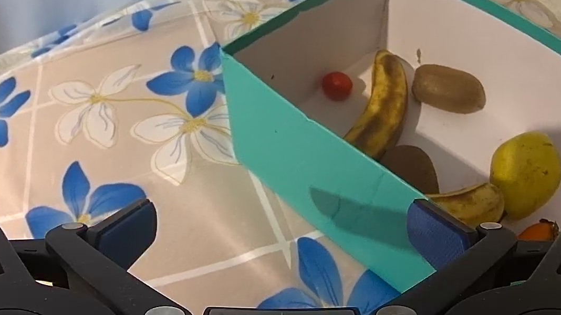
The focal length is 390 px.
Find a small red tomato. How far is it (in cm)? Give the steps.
Position in the image: (335, 85)
Edge pixels: (320, 86), (353, 86)
Size in the image = 353 - 320 = 33 px
True size ~ 3.0 cm
Distance from the camera = focal length * true size / size in the image = 390 * 3.0 / 33 = 35.5 cm
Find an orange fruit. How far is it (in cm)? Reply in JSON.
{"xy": [539, 228], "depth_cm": 22.6}
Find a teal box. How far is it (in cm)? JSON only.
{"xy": [305, 160], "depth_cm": 23.1}
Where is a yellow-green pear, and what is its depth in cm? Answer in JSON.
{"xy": [526, 173], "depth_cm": 24.3}
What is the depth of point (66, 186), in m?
0.298
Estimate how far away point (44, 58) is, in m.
0.412
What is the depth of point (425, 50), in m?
0.374
